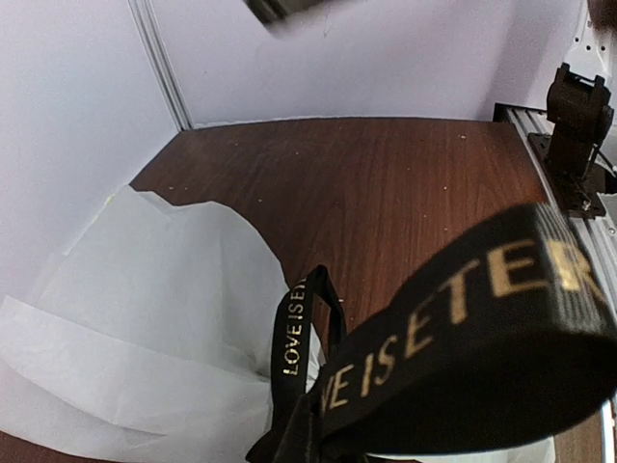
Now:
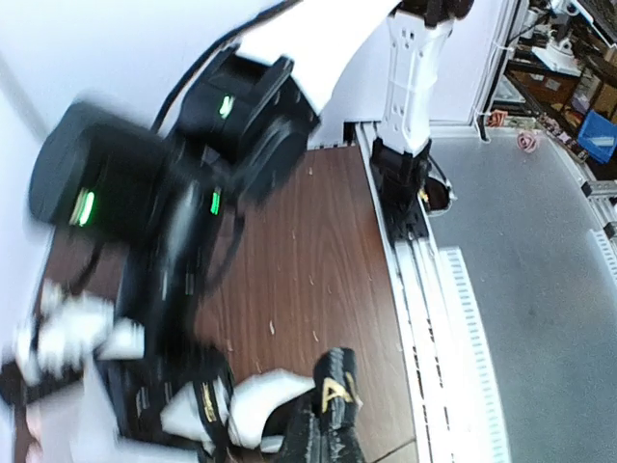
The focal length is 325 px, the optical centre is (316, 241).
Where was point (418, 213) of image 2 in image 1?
[591, 189]
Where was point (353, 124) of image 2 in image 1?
[504, 108]
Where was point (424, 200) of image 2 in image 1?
[592, 179]
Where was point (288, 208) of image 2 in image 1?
[438, 162]
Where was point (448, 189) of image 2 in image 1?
[615, 175]
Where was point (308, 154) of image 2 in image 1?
[459, 122]
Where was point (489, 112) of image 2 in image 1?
out of view
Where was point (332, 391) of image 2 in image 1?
moved
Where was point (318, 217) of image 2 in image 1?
[475, 174]
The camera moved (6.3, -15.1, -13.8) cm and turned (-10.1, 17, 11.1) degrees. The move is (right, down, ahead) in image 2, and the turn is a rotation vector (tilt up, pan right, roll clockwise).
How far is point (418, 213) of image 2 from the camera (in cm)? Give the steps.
Same point in image 1: (591, 189)
Lens distortion: too large to triangulate
Depth ≈ 53.8 cm
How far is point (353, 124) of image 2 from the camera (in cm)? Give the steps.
Same point in image 1: (504, 108)
Lens distortion: too large to triangulate
Depth ≈ 69.3 cm
